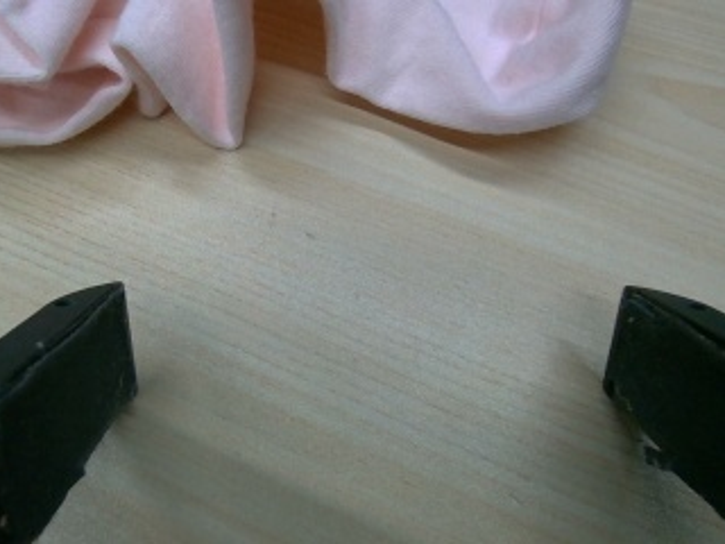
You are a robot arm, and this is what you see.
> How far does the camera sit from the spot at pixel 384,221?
12 cm.
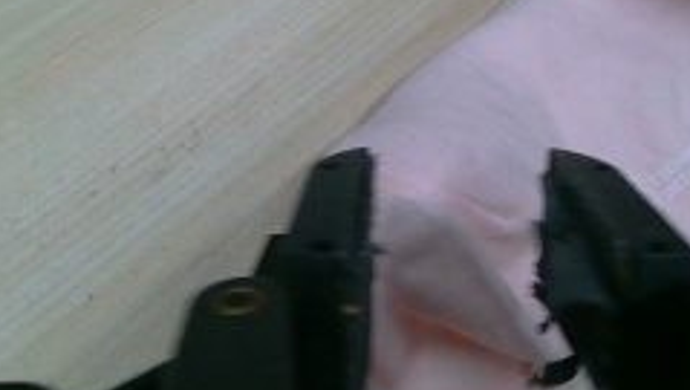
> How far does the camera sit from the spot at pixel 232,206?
15 cm.
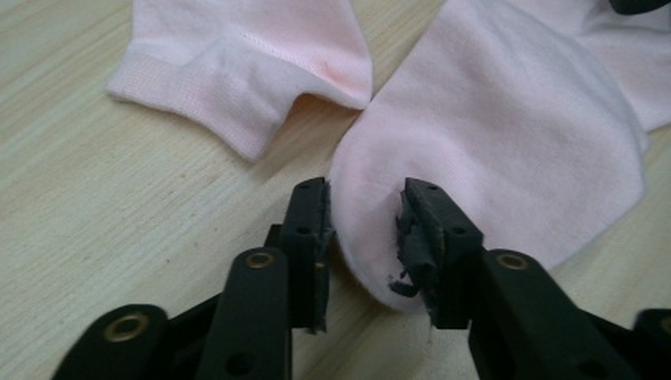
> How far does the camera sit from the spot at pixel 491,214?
10 cm.
